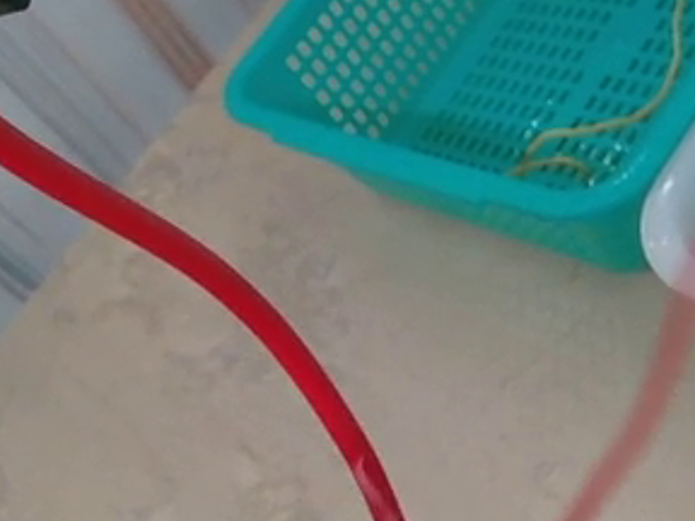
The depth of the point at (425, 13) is 601mm.
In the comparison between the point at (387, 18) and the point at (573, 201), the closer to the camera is the point at (573, 201).
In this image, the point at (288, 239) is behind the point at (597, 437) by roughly 167mm.
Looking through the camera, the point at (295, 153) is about 645mm away.
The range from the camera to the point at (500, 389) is 471mm.
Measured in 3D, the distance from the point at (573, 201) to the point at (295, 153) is 300mm.
